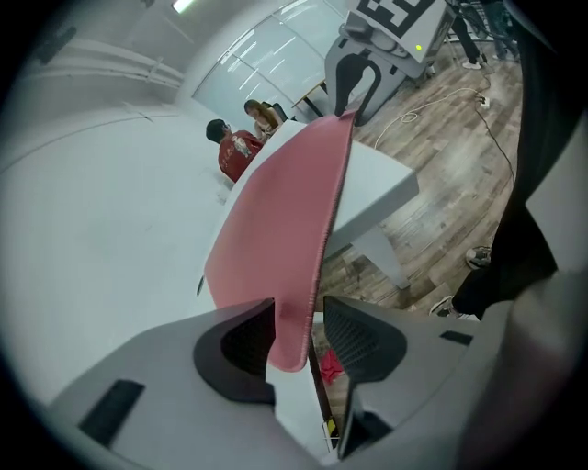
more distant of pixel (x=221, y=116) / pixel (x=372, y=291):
Pixel (x=221, y=116).
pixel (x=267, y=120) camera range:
61.2 inches.
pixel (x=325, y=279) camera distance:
41.4 inches.
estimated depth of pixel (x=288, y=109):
83.5 inches.
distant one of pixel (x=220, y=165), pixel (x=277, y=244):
Pixel (x=220, y=165).
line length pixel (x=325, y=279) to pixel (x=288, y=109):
116.2 inches.
